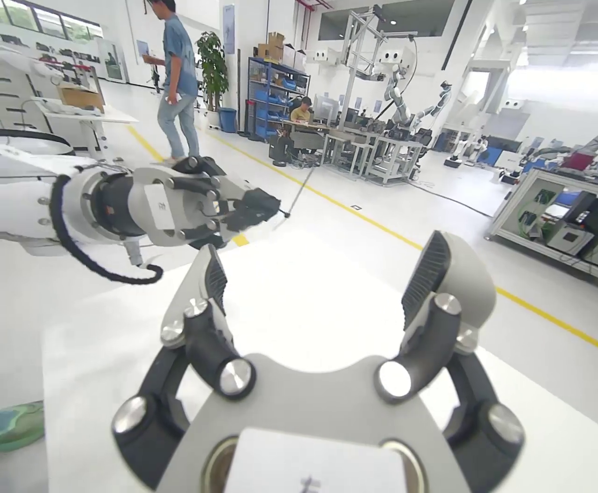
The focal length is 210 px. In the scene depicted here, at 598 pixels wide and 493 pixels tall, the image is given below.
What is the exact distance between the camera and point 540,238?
2.389 metres

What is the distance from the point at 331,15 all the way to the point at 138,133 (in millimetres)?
5822

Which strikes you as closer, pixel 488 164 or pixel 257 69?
pixel 257 69

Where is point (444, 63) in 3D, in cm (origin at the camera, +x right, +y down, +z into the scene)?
(299.0, -390.4, 486.1)

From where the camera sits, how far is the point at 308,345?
385mm

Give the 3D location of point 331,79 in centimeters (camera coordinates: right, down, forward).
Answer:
(37.8, -401.1, 551.4)

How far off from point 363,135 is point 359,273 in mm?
3850

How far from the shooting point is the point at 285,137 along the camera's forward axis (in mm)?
3760

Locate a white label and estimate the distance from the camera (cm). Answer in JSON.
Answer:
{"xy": [316, 461], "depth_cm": 4.2}

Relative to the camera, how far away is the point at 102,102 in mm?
1886

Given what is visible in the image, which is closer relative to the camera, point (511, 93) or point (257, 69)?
point (257, 69)

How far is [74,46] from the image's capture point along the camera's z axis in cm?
434.9

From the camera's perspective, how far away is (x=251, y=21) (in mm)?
3957

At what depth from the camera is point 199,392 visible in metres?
0.295

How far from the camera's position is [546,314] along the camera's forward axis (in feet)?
5.322

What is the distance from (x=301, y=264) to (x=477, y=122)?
23.326 ft

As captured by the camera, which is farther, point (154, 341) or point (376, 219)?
point (376, 219)

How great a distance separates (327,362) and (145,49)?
25.894ft
